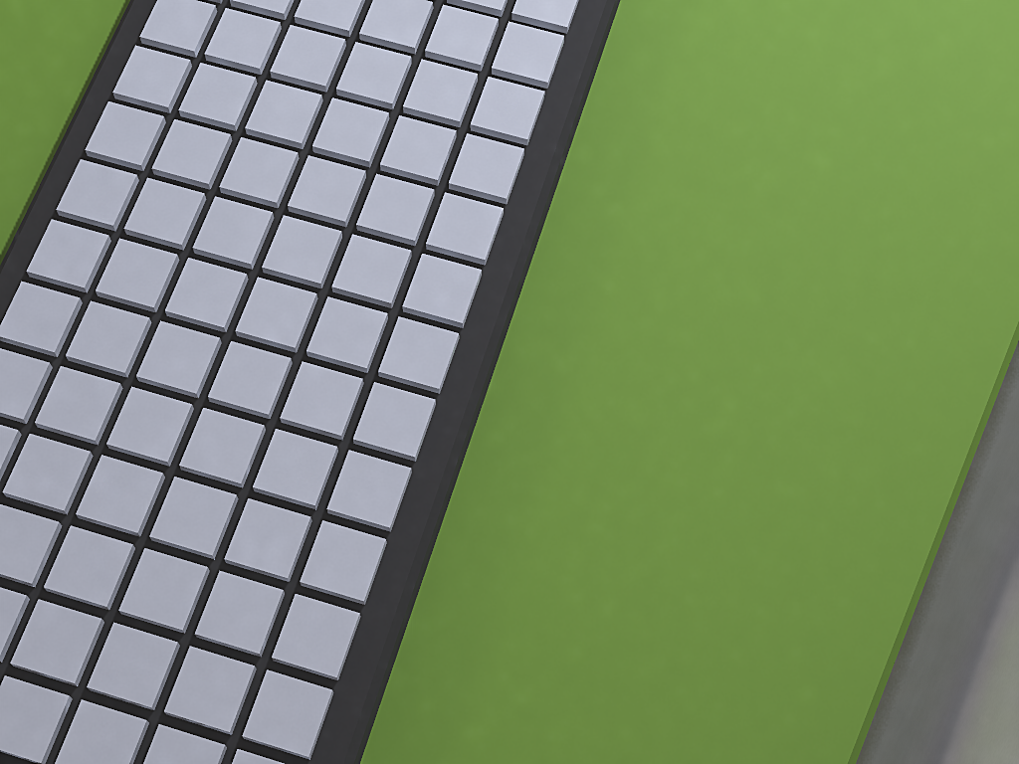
camera to point (208,505) distance pls
Answer:
15.5 inches
How far off is point (777,492) from whoever took this picture?
Answer:
16.3 inches
Is the gap between the camera and point (220,554) smaller than 24 inches?
Answer:
yes
Are the camera and point (954,378) separated by more than 40 inches?
Answer:
no
Please tell me the depth of point (359,193) as seen from the camera.
Answer:
17.0 inches
Tell me how far into the scene point (52,666) sits, measured from the camera.
Answer:
14.9 inches
What's the depth to point (834,722)?
Answer:
15.4 inches
